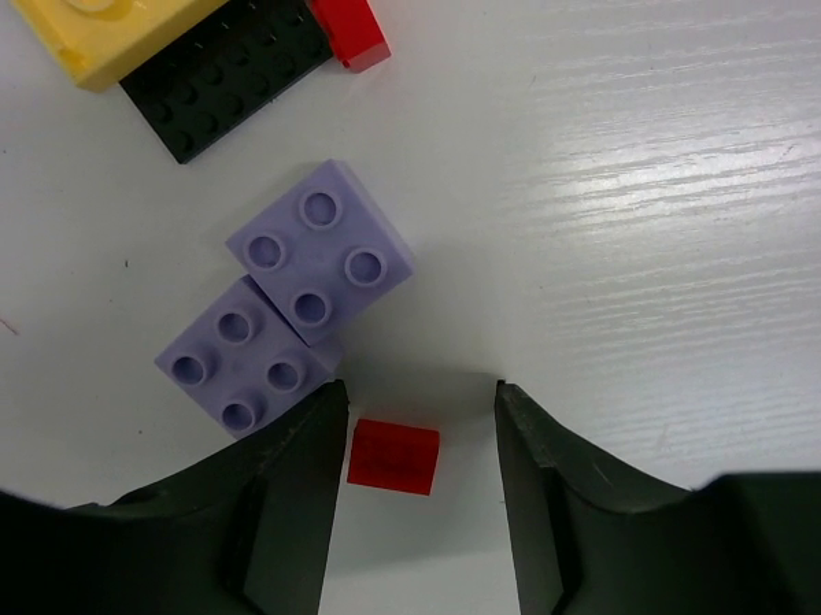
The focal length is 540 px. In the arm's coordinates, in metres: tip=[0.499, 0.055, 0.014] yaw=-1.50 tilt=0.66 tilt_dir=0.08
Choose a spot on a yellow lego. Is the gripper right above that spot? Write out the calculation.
Yellow lego: pixel (117, 28)
Spot straight below the gripper: (420, 393)
Error right in the picture: about -0.063 m
Error up in the picture: about 0.089 m
Picture right, in the arm's axes = (cos(yaw), sin(yaw)) = (cos(-1.50), sin(-1.50)) = (0.071, -0.997)
Picture up, in the arm's axes = (-sin(yaw), cos(yaw)) = (0.997, 0.071)
Move = error right * picture right + error up * picture up = -0.063 * (0.071, -0.997) + 0.089 * (0.997, 0.071) = (0.084, 0.069) m
New position = tip + move = (0.499, 0.055) + (0.084, 0.069) = (0.583, 0.124) m
Distance to move = sqrt(0.084^2 + 0.069^2) = 0.109 m
Lined up (within 0.02 m)? 0.109 >= 0.02, so no
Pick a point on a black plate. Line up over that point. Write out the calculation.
Black plate: pixel (226, 74)
Spot straight below the gripper: (420, 393)
Error right in the picture: about -0.044 m
Error up in the picture: about 0.082 m
Picture right, in the arm's axes = (cos(yaw), sin(yaw)) = (cos(-1.50), sin(-1.50)) = (0.071, -0.997)
Picture up, in the arm's axes = (-sin(yaw), cos(yaw)) = (0.997, 0.071)
Move = error right * picture right + error up * picture up = -0.044 * (0.071, -0.997) + 0.082 * (0.997, 0.071) = (0.079, 0.050) m
New position = tip + move = (0.499, 0.055) + (0.079, 0.050) = (0.578, 0.105) m
Distance to move = sqrt(0.079^2 + 0.050^2) = 0.093 m
Already lined up (within 0.02 m)? 0.093 >= 0.02, so no
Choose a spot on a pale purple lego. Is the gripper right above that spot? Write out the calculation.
Pale purple lego: pixel (248, 355)
Spot straight below the gripper: (420, 393)
Error right in the picture: about -0.040 m
Error up in the picture: about 0.017 m
Picture right, in the arm's axes = (cos(yaw), sin(yaw)) = (cos(-1.50), sin(-1.50)) = (0.071, -0.997)
Picture up, in the arm's axes = (-sin(yaw), cos(yaw)) = (0.997, 0.071)
Move = error right * picture right + error up * picture up = -0.040 * (0.071, -0.997) + 0.017 * (0.997, 0.071) = (0.014, 0.041) m
New position = tip + move = (0.499, 0.055) + (0.014, 0.041) = (0.513, 0.096) m
Distance to move = sqrt(0.014^2 + 0.041^2) = 0.043 m
Lined up (within 0.02 m)? 0.043 >= 0.02, so no
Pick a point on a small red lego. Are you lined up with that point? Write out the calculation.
Small red lego: pixel (395, 456)
Spot straight below the gripper: (420, 393)
Error right in the picture: about -0.007 m
Error up in the picture: about -0.016 m
Picture right, in the arm's axes = (cos(yaw), sin(yaw)) = (cos(-1.50), sin(-1.50)) = (0.071, -0.997)
Picture up, in the arm's axes = (-sin(yaw), cos(yaw)) = (0.997, 0.071)
Move = error right * picture right + error up * picture up = -0.007 * (0.071, -0.997) + (-0.016) * (0.997, 0.071) = (-0.016, 0.006) m
New position = tip + move = (0.499, 0.055) + (-0.016, 0.006) = (0.483, 0.061) m
Distance to move = sqrt((-0.016)^2 + 0.006^2) = 0.017 m
Lined up (within 0.02 m)? 0.017 < 0.02, so yes
